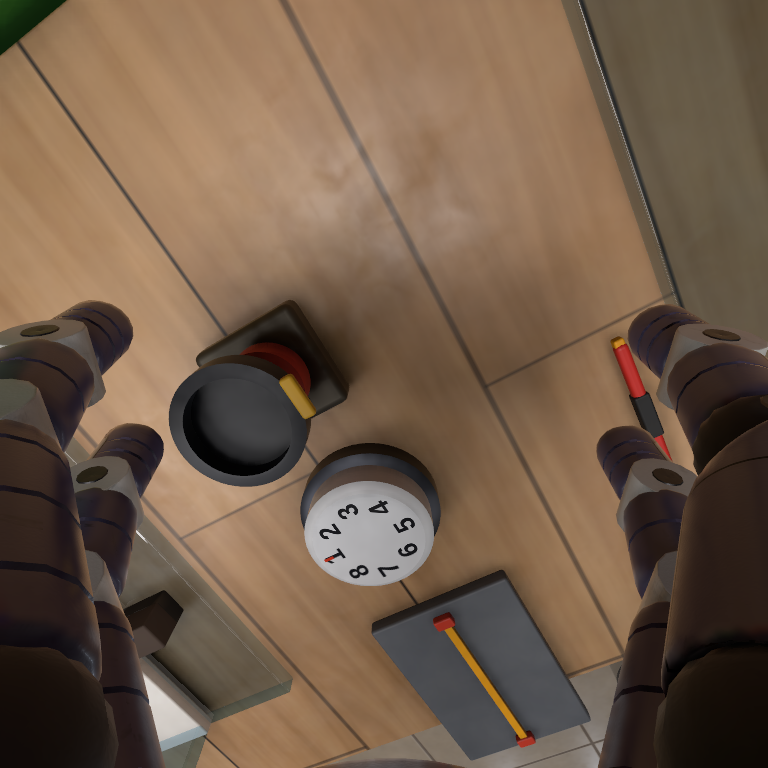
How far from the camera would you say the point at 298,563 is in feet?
1.343

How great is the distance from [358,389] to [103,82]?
254mm

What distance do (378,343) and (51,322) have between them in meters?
0.211

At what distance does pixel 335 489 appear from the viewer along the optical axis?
329 millimetres

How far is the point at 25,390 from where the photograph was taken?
0.107m

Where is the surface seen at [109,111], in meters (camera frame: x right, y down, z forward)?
(-0.172, -0.171, 0.280)

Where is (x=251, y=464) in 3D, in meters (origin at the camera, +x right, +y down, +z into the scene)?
(-0.081, 0.049, 0.273)

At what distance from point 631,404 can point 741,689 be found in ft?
1.107

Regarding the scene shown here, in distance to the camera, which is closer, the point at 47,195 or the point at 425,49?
the point at 425,49

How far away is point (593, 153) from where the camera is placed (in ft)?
0.940

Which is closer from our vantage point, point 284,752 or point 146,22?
point 146,22

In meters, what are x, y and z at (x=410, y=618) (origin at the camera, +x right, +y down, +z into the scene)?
(0.025, 0.218, 0.415)

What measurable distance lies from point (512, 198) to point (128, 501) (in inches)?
10.97

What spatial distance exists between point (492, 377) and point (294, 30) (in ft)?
0.846

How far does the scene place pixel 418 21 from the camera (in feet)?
0.861

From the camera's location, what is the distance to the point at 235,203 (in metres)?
0.299

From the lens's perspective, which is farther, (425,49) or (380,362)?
(380,362)

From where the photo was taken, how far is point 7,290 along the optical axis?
12.65 inches

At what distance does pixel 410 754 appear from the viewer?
1865mm

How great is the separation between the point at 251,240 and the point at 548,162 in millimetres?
204

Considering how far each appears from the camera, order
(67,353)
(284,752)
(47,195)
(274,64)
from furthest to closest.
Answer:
(284,752), (47,195), (274,64), (67,353)

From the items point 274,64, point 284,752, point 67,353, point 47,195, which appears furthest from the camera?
point 284,752

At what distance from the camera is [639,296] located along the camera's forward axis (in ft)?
1.047
